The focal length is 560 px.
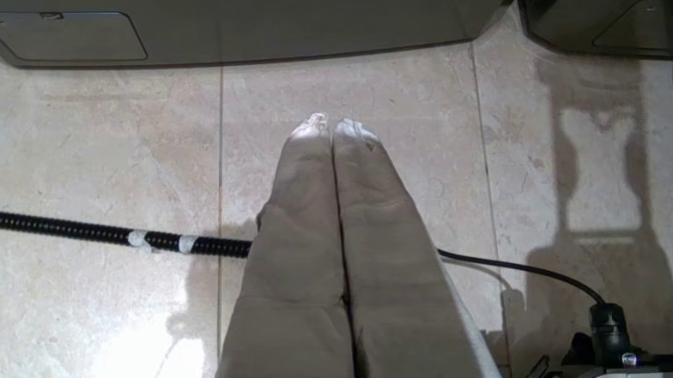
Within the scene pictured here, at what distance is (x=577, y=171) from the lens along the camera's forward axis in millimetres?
725

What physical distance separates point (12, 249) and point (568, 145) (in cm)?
69.4

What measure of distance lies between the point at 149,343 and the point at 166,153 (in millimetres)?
228

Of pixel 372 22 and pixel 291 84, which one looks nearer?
pixel 372 22

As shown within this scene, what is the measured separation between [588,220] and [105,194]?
23.14 inches

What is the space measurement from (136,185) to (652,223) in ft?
2.062

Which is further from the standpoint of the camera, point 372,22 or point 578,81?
point 578,81

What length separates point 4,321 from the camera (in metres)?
0.615

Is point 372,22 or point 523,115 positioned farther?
point 523,115

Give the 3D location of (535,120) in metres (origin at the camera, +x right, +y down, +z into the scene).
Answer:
(0.250, -0.088, 0.737)

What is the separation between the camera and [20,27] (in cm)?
57.0

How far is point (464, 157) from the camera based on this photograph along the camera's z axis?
2.350 ft

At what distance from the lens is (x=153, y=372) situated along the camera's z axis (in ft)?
2.037

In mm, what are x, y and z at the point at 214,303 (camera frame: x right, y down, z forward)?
(-143, 133, 645)

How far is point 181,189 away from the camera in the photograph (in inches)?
26.43

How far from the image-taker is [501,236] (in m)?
0.697

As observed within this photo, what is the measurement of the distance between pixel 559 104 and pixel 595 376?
0.413 meters

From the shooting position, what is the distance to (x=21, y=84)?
67.7cm

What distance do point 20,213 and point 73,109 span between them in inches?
5.70

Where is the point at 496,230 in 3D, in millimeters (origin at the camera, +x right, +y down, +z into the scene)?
(190, 49, 698)

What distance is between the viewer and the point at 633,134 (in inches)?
29.28
